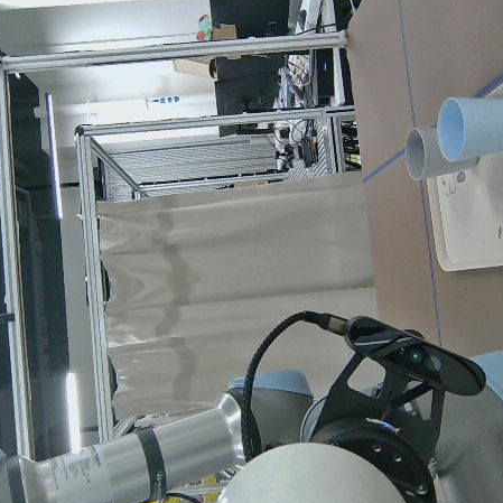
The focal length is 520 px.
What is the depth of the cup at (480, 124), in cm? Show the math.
Actual size ~ 6.5 cm
Edges: (480, 99), (480, 155)
Size in the image = 155 - 99 = 56 px
Depth = focal length * actual size / size in the image = 520 * 6.5 / 56 = 60.4 cm
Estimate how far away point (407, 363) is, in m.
0.35
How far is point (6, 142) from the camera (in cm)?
131.6
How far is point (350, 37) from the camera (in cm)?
134.5
